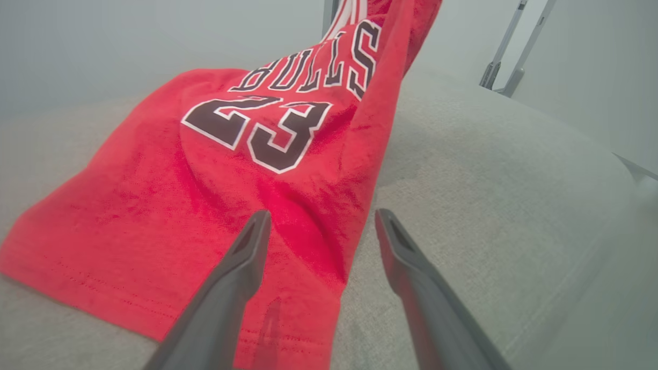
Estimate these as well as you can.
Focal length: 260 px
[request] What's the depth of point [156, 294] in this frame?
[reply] about 14.7 cm
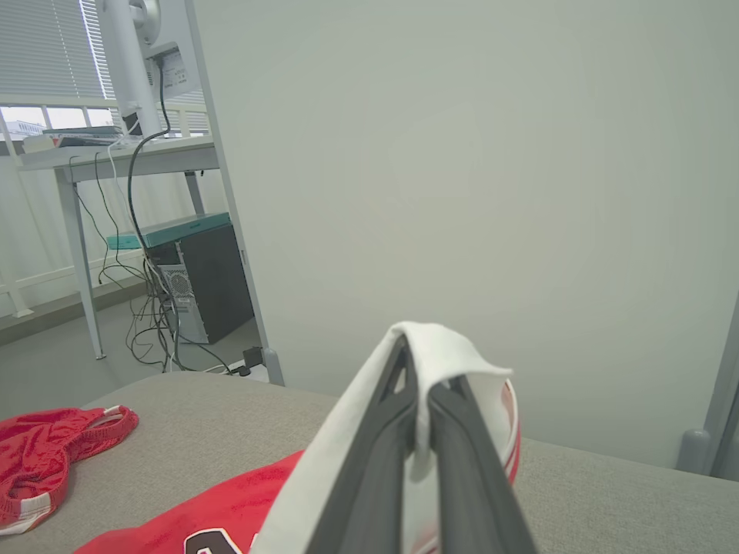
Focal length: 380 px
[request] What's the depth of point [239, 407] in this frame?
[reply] about 54.7 cm
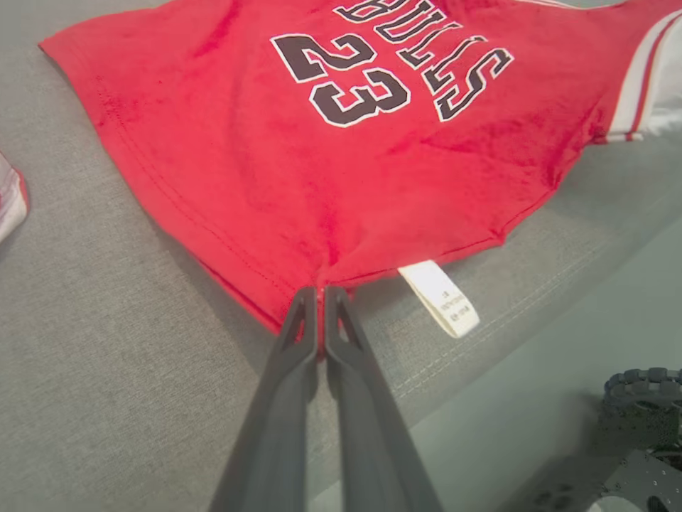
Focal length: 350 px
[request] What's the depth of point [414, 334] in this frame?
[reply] about 21.8 cm
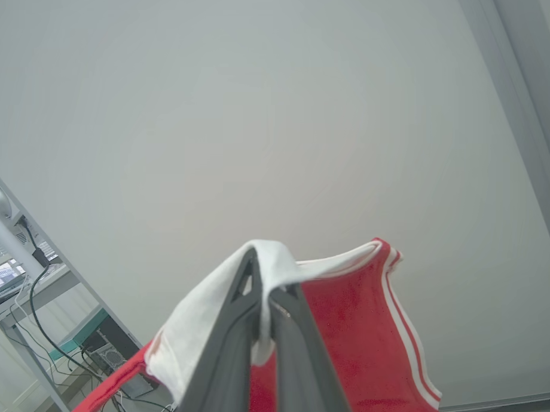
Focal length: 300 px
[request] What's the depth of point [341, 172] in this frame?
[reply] about 45.3 cm
